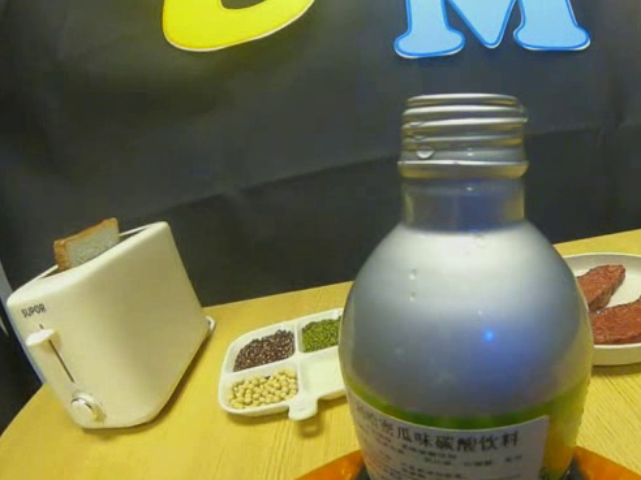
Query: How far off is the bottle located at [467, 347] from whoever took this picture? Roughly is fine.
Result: 74 millimetres
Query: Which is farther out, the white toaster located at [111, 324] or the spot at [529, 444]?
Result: The white toaster located at [111, 324]
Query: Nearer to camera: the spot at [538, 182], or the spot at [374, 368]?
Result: The spot at [374, 368]
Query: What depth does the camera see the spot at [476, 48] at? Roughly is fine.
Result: 565 millimetres
